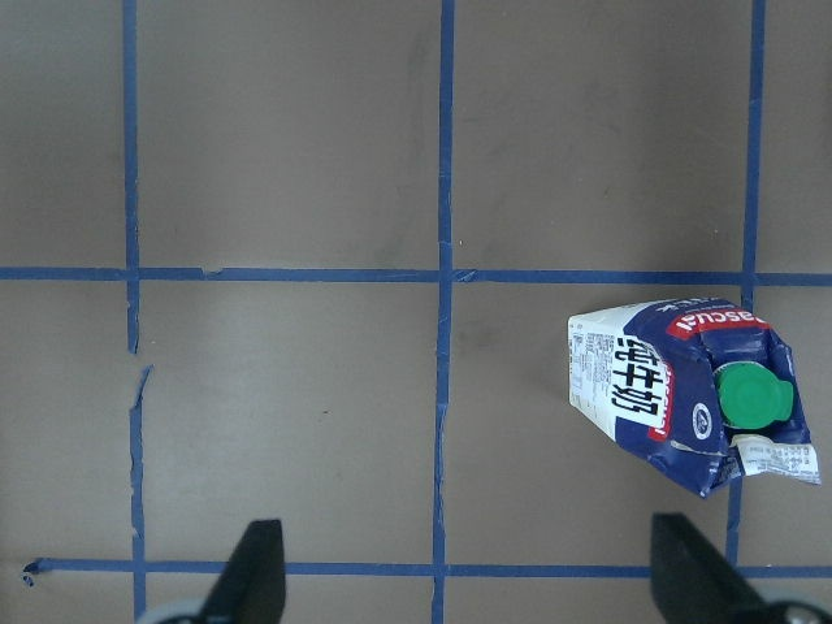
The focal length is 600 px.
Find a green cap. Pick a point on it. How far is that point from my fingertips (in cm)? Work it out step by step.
Where the fingertips would meet: at (463, 529), depth ~ 16.0 cm
Green cap: at (755, 399), depth ~ 28.7 cm
Forward = object depth - fingertip depth = 28.7 - 16.0 = 12.7 cm
Right of the fingertips ~ 14.8 cm
Down from the fingertips ~ -1.6 cm
Distance = sqrt(forward**2 + right**2 + down**2) = sqrt(12.7**2 + 14.8**2 + (-1.6)**2) = 19.6 cm
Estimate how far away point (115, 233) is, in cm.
47.3
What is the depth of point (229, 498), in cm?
48.9
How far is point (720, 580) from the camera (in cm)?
11.3
